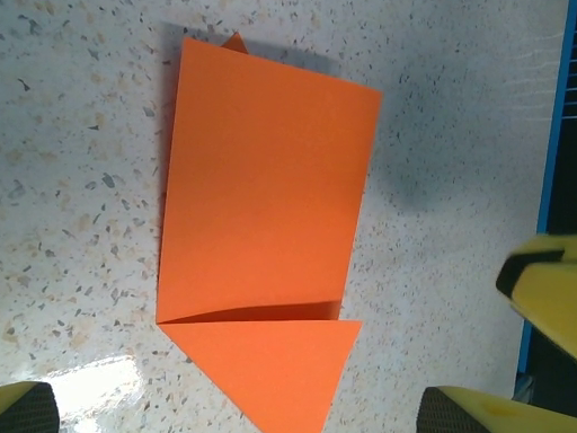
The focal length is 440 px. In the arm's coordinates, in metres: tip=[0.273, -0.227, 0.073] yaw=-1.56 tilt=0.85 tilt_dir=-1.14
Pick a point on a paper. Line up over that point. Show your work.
Paper: at (259, 228)
Spot straight below the gripper: (92, 331)
Gap right in the picture ≈ 0.065 m
Gap up in the picture ≈ 0.028 m
Picture right, in the arm's axes = (cos(yaw), sin(yaw)) = (cos(-1.56), sin(-1.56)) = (0.011, -1.000)
Picture up, in the arm's axes = (-sin(yaw), cos(yaw)) = (1.000, 0.011)
Move = gap right × picture right + gap up × picture up = 0.065 × (0.011, -1.000) + 0.028 × (1.000, 0.011) = (0.029, -0.065) m
Goal = tip + move = (0.273, -0.227) + (0.029, -0.065) = (0.302, -0.292) m
Distance to move = √(0.029² + (-0.065)²) = 0.071 m
Already lined up (within 0.02 m)? 0.071 ≥ 0.02, so no
